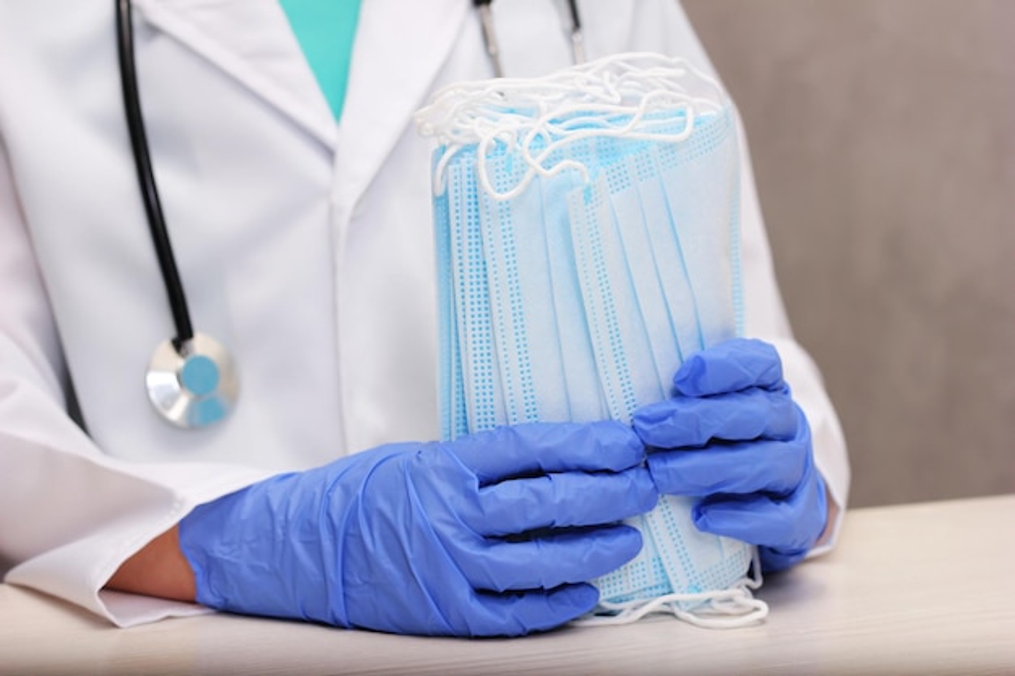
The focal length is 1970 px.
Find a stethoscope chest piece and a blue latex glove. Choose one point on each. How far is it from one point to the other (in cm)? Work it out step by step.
Stethoscope chest piece: at (192, 381), depth ≈ 88.4 cm
Blue latex glove: at (430, 532), depth ≈ 74.6 cm
Difference across the image ≈ 12.5 cm
Depth difference = 88.4 − 74.6 = 13.8 cm
Total distance = √(difference across the image² + depth difference²) = √(12.5² + 13.8²) = 18.6 cm
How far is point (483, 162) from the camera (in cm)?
74.4
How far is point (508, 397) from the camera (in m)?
0.76
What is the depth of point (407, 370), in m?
0.91
